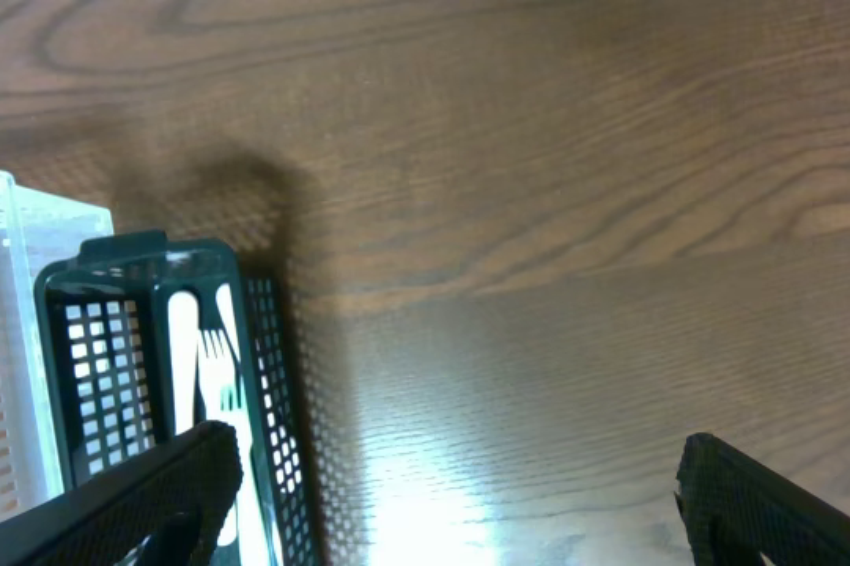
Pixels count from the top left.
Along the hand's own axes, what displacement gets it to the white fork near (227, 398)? It's 16.7cm left, 16.1cm down and 22.8cm forward in the gripper's frame.
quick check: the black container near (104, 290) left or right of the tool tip Hmm, left.
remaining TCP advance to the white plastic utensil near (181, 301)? Looks like 26.3cm.
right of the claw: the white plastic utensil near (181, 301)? No
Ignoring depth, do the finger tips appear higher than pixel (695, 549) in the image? Yes.
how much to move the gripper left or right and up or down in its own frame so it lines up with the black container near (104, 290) It's 23.6cm left and 7.6cm down.
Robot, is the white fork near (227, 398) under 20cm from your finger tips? No
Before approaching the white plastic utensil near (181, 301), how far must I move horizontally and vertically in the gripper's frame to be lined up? It's 20.4cm left and 9.9cm down.
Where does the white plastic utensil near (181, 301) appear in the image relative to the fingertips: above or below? The white plastic utensil near (181, 301) appears above the fingertips in the image.
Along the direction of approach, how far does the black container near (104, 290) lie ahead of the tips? Around 23.3cm forward.
